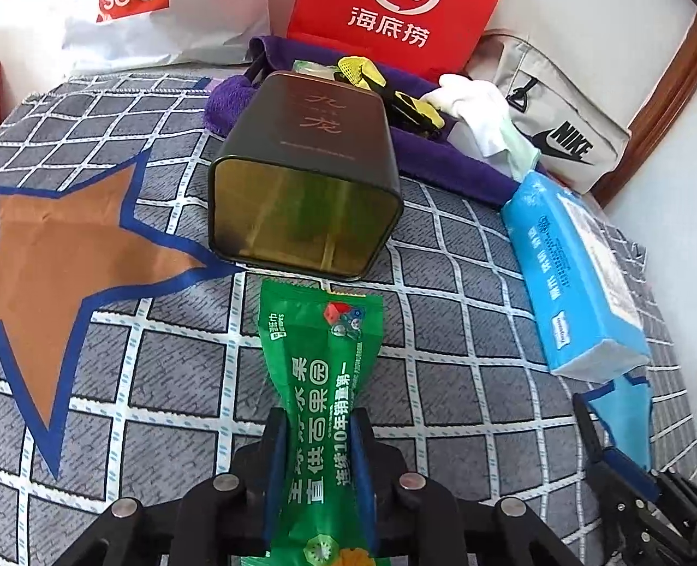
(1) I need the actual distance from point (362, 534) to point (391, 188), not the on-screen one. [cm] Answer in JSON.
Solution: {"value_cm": 12.6}
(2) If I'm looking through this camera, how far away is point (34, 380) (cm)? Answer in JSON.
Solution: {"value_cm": 8.9}
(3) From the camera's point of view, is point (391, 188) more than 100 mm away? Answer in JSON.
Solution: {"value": true}
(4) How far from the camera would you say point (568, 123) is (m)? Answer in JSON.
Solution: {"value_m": 0.387}
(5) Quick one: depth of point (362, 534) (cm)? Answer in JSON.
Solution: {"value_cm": 8.4}
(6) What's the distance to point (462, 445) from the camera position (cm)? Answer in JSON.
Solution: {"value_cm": 14.1}
